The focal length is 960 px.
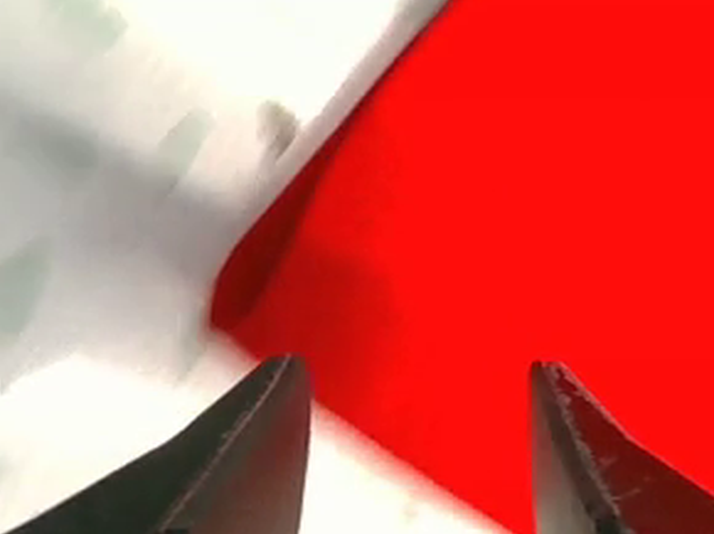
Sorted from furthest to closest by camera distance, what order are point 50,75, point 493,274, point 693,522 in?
point 493,274
point 50,75
point 693,522

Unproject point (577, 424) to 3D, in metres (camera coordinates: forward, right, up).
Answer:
(0.112, 0.026, -0.019)

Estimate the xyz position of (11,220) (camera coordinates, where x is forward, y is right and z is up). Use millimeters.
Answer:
(163, -56, 8)

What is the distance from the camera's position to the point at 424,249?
0.633 feet

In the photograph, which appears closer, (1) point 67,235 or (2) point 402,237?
(1) point 67,235

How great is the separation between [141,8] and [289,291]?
5.8 cm

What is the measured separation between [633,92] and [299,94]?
75 millimetres

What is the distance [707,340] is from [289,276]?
0.364 ft

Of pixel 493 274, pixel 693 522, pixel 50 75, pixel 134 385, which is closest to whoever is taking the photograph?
pixel 693 522

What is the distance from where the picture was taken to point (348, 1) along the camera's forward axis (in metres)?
0.17

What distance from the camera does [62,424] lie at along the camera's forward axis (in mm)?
177

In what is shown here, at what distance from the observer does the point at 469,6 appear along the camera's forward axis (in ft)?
0.60

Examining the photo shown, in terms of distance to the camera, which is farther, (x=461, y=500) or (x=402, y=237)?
(x=461, y=500)

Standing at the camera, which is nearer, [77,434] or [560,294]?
[77,434]

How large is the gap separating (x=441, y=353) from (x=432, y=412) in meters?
0.01

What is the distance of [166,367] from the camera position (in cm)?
18.1

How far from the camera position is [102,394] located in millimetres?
178

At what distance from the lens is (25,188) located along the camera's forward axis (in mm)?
163

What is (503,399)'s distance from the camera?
0.694 feet

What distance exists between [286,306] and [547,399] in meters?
0.07

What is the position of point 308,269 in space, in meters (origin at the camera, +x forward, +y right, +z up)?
(0.185, -0.009, 0.000)

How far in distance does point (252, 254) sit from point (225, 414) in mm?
64

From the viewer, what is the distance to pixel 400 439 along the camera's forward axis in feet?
0.67
